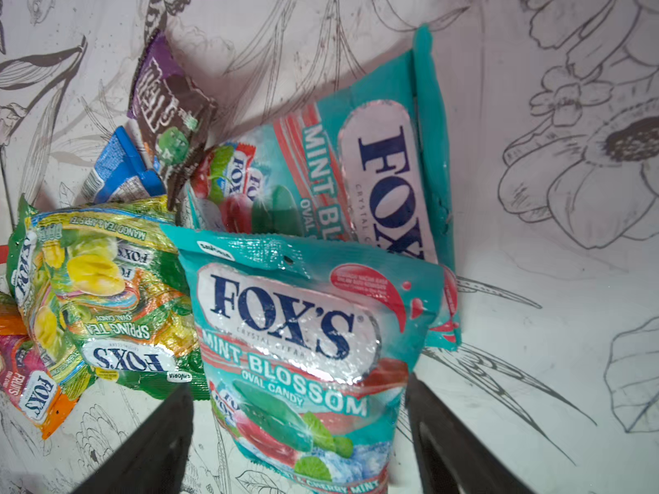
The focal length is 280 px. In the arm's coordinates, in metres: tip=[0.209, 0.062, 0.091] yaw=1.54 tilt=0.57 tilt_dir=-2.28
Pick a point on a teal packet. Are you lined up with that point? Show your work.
Teal packet: at (315, 314)
Where the gripper would land: (315, 371)
Error right in the image ~ 0.000 m
Error up in the image ~ 0.022 m
Image right, in the arm's axes = (cos(yaw), sin(yaw)) = (cos(1.54), sin(1.54)) = (0.031, 1.000)
Image up, in the arm's axes = (-sin(yaw), cos(yaw)) = (-1.000, 0.031)
Move = error right * image right + error up * image up = 0.000 * (0.031, 1.000) + 0.022 * (-1.000, 0.031) = (-0.022, 0.001) m
Target = tip + move = (0.209, 0.062) + (-0.022, 0.001) = (0.187, 0.063) m
Distance to move = sqrt((-0.022)**2 + 0.001**2) = 0.022 m
Lined up (within 0.02 m)? 0.022 >= 0.02, so no
